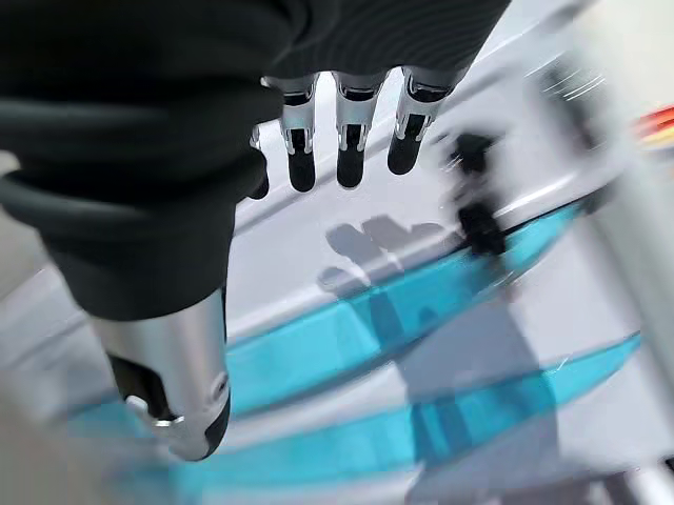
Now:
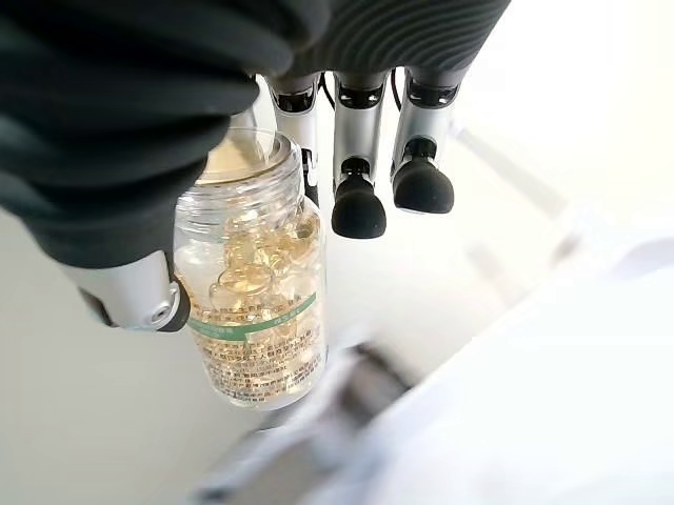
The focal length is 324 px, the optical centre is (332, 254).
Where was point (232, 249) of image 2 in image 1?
out of view
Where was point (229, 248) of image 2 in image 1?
out of view
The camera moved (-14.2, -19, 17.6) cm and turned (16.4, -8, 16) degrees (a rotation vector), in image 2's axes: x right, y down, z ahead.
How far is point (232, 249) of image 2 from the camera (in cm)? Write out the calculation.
Match in image 1: out of view, so can't triangulate
Estimated depth ≈ 8.4 cm
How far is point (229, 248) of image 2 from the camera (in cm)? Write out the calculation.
Match in image 1: out of view, so can't triangulate
Estimated depth ≈ 8.4 cm
